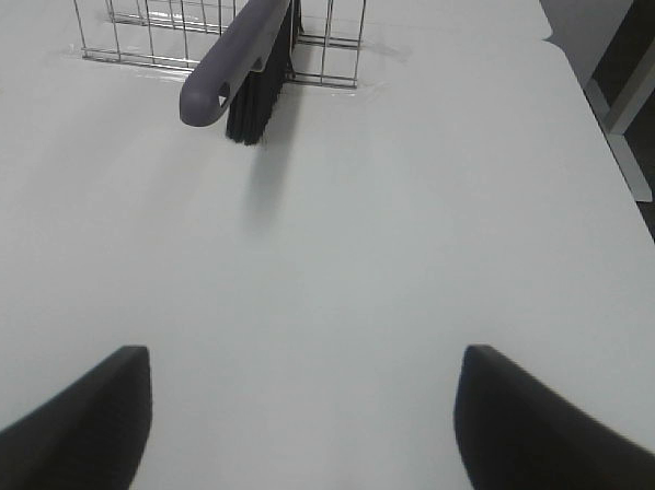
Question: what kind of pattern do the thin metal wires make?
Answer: an open grid

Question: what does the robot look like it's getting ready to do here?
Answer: probably pick up the brush

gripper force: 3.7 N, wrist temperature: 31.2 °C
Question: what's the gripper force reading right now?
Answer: 3.7 N

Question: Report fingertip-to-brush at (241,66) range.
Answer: approx 23 centimetres

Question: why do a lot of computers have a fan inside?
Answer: it blows air over the hot parts so they don't overheat.

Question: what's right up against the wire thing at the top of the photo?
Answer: a dark brush with a handle

